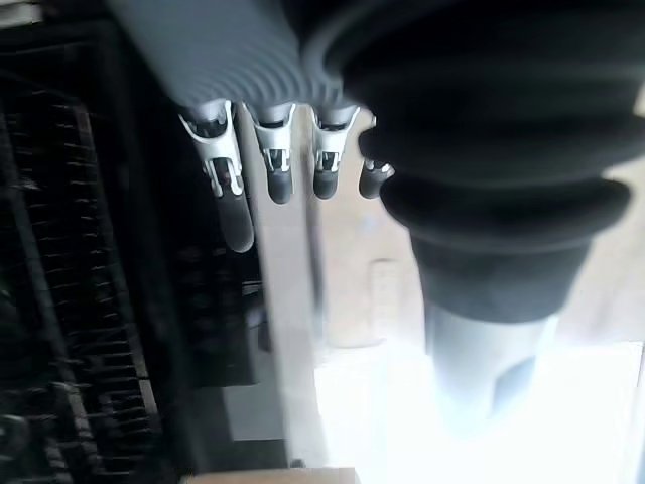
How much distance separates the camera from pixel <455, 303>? 4 in.
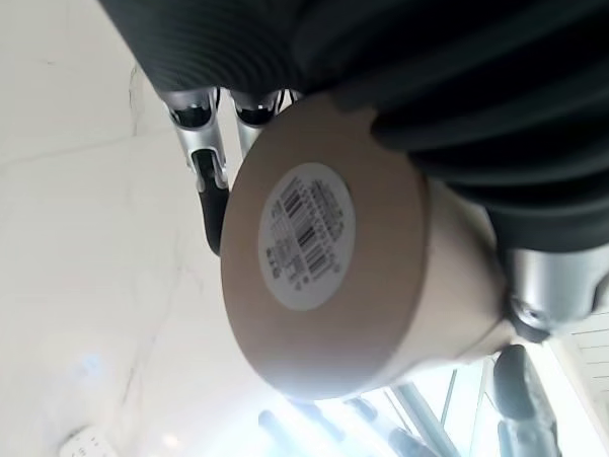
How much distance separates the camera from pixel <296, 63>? 3 in.
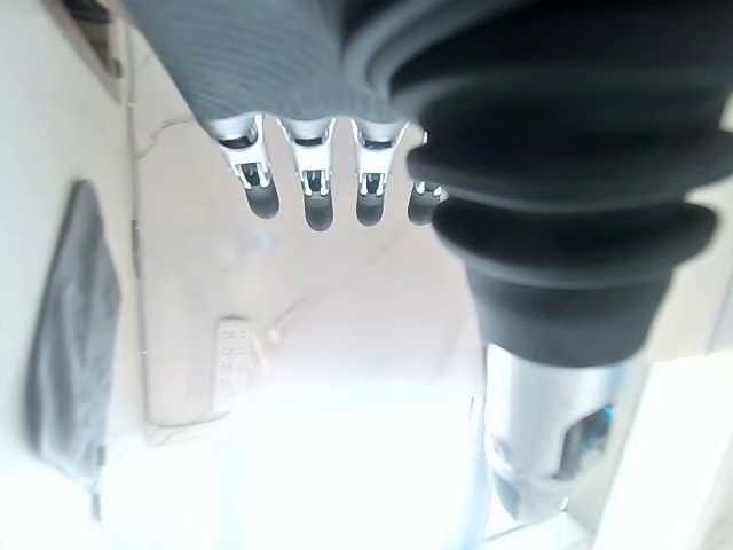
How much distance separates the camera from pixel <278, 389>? 34 in.
